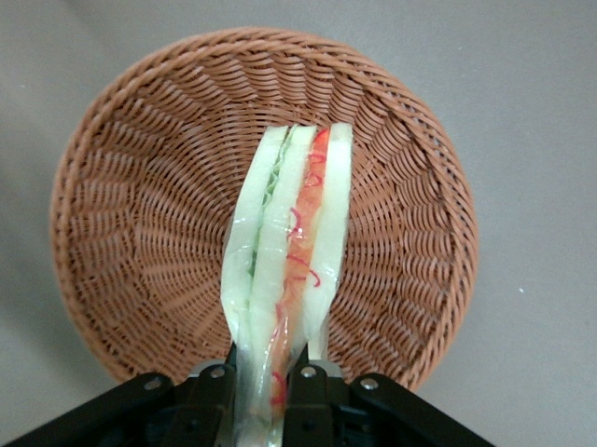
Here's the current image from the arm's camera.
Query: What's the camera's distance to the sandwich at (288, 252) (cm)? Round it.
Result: It's 15 centimeters away.
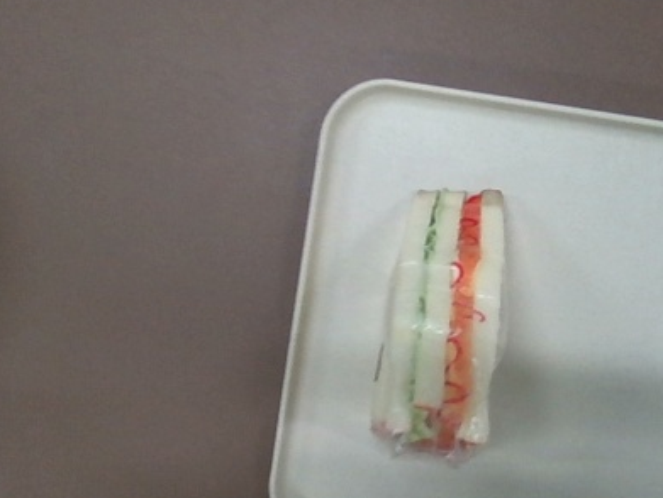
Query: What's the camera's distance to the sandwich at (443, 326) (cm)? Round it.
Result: It's 29 centimeters away.
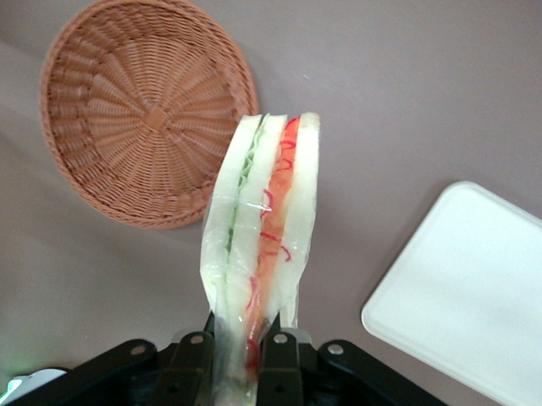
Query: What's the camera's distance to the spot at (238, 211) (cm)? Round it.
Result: It's 15 centimeters away.
